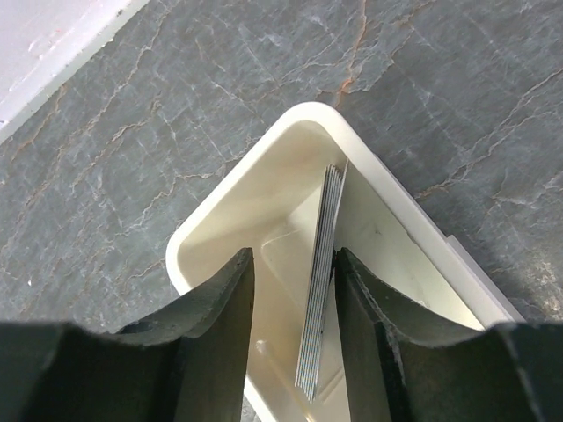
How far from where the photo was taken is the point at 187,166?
24.1 cm

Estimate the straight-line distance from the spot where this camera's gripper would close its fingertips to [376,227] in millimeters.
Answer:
53

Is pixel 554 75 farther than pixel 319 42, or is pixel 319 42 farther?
pixel 319 42

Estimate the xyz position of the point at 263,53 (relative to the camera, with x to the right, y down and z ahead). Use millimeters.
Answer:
(-10, -87, 211)

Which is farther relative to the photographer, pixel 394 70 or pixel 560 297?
pixel 394 70

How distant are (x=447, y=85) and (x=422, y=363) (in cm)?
15.2

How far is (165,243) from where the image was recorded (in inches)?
9.97

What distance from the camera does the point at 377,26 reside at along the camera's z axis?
180mm

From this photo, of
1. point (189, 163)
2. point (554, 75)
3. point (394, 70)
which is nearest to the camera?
point (554, 75)

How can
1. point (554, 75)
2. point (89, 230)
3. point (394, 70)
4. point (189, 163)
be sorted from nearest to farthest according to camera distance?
point (554, 75)
point (394, 70)
point (189, 163)
point (89, 230)

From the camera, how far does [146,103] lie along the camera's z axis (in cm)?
25.6

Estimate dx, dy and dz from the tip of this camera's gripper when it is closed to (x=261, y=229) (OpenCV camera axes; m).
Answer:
(-0.015, -0.008, 0.050)

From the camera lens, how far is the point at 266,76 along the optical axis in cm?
21.1

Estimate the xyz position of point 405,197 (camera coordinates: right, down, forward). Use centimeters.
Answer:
(3.8, -0.4, 11.6)

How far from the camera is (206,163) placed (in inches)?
9.21

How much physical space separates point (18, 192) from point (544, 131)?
1.252ft

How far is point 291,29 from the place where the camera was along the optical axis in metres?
0.202

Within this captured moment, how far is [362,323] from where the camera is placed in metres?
0.083

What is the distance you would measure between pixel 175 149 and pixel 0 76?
183mm

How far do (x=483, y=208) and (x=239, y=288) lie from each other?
11.5cm

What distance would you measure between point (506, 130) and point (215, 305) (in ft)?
0.460

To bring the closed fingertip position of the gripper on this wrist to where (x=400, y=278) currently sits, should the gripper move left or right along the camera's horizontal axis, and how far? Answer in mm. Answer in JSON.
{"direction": "right", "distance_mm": 51}

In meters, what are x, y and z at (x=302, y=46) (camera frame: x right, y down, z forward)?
(0.011, -0.087, 0.199)

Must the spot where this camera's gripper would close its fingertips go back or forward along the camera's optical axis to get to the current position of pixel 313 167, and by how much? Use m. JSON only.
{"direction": "forward", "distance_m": 0.023}

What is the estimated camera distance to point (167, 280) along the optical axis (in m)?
0.254

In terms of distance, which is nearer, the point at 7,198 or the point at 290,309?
the point at 290,309

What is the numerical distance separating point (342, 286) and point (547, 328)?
0.284 feet
